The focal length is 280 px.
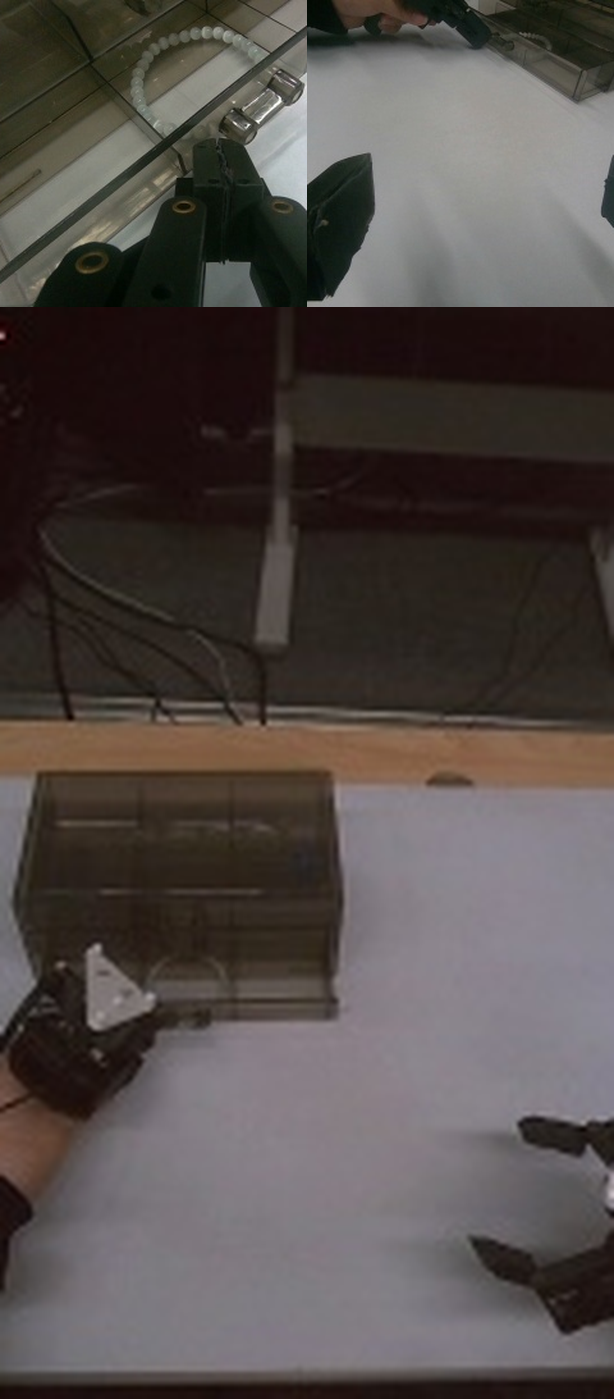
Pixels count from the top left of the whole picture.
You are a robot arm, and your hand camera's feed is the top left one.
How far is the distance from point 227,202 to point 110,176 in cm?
6.1

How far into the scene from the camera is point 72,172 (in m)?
0.12

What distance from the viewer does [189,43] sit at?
5.55 inches

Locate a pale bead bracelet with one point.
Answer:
[140,67]

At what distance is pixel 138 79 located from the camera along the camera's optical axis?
0.13 m

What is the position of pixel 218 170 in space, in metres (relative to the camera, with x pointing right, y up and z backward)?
(0.018, -0.005, -0.073)

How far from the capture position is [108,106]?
134 millimetres

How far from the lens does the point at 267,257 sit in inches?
2.28

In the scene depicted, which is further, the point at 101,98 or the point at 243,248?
the point at 101,98

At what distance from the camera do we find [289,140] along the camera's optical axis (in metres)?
0.11

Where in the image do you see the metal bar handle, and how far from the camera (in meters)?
[261, 105], 0.087 meters

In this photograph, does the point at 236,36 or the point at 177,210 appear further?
the point at 236,36

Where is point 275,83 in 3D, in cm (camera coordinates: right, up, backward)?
(4.0, 2.3, -8.6)

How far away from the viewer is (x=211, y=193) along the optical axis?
6.7cm

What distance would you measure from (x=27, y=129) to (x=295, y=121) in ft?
0.40

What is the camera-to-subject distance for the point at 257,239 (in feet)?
0.20

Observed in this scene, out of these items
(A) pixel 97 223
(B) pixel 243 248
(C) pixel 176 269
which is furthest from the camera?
(A) pixel 97 223

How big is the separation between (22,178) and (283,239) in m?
0.11
